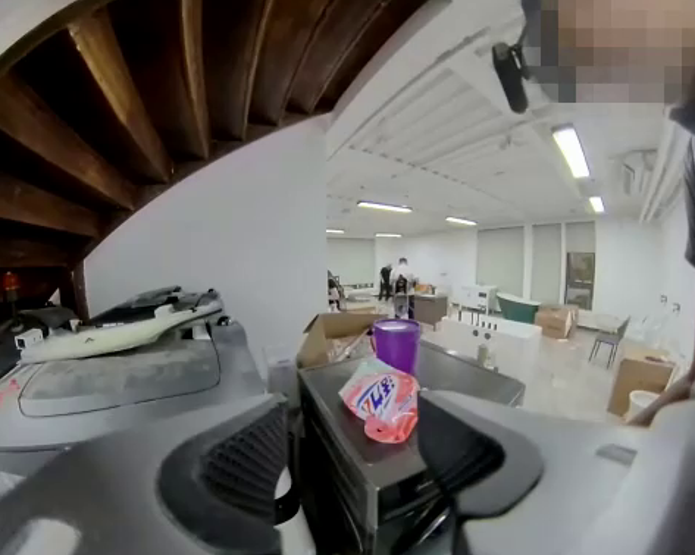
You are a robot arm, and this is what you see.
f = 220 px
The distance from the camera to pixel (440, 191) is 12.1 feet.
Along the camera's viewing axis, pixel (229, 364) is 1.3 feet out.
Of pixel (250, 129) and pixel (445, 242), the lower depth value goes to pixel (250, 129).
